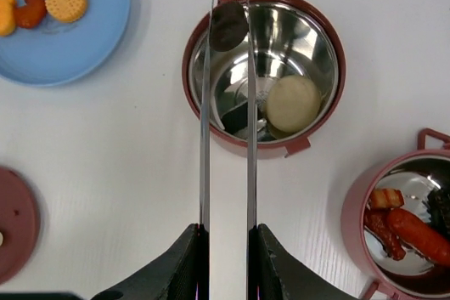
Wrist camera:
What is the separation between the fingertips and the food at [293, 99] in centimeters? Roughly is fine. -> 22 cm
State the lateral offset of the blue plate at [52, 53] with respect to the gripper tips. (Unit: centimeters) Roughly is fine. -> left 22 cm
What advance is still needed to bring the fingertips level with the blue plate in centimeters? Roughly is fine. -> 30 cm
